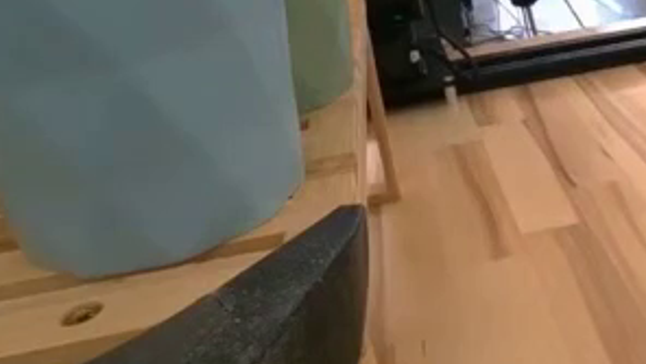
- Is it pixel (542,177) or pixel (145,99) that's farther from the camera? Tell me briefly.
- That would be pixel (542,177).
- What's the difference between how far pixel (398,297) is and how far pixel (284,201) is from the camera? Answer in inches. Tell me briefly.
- Around 9.6 inches deeper.
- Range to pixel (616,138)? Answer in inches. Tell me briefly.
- Pixel (616,138) sits about 21.8 inches away.
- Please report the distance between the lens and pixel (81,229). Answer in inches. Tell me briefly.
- About 6.8 inches from the camera.
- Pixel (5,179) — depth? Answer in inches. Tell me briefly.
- Its depth is about 6.7 inches.
